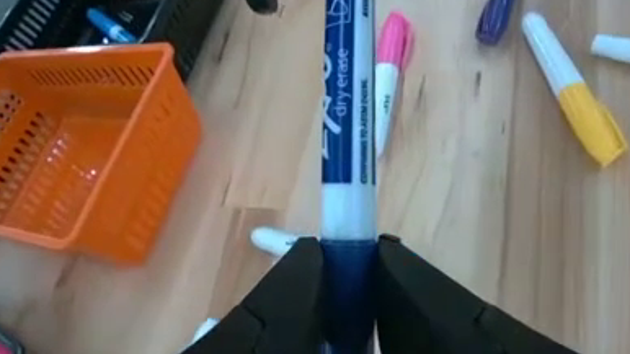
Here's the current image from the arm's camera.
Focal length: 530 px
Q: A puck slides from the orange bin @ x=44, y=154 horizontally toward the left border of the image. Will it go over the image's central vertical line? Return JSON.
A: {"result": "no"}
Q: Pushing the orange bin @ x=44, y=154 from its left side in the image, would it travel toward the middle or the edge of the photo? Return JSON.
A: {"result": "the middle"}
